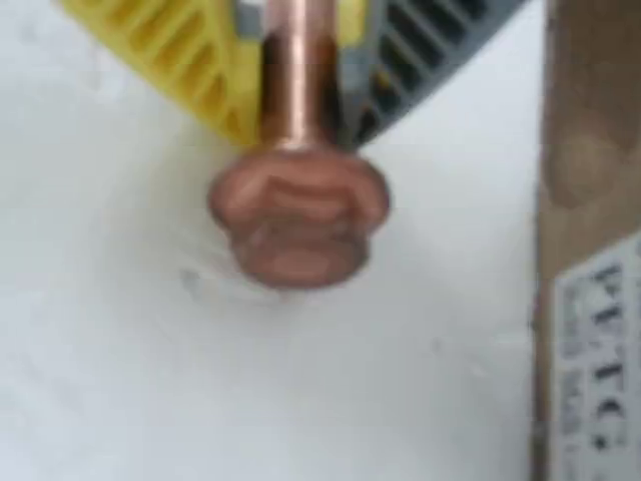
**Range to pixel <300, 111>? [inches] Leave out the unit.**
3.4

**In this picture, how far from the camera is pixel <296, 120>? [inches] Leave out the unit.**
3.4

